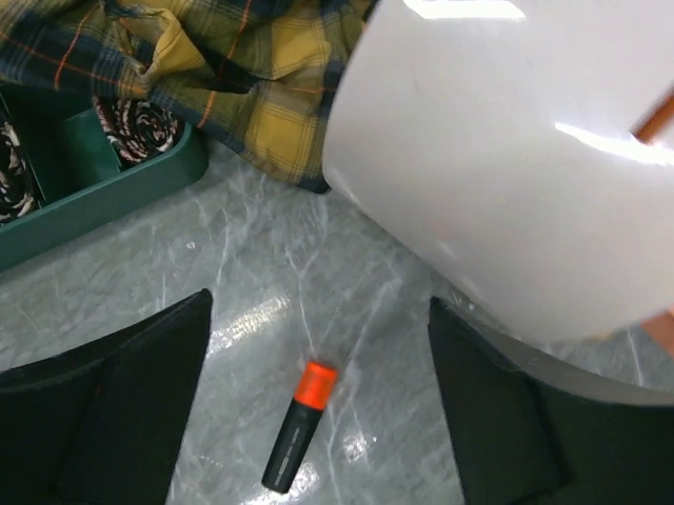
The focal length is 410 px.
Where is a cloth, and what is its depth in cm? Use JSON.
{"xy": [141, 130], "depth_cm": 34.0}
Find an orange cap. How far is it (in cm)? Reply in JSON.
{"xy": [312, 394], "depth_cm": 33.6}
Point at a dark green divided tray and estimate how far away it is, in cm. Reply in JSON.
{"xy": [53, 120], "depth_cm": 36.9}
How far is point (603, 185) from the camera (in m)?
0.155
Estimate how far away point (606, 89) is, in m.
0.148
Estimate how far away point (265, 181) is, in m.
0.379
